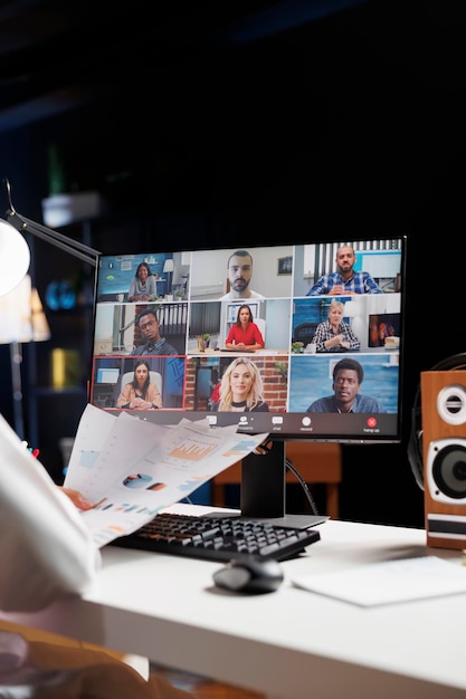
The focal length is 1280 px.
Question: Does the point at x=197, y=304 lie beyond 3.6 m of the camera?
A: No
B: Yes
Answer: A

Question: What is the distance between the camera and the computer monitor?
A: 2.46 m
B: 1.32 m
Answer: A

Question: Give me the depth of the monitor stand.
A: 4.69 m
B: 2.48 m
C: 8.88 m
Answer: B

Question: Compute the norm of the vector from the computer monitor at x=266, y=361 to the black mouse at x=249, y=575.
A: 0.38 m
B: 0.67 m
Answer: B

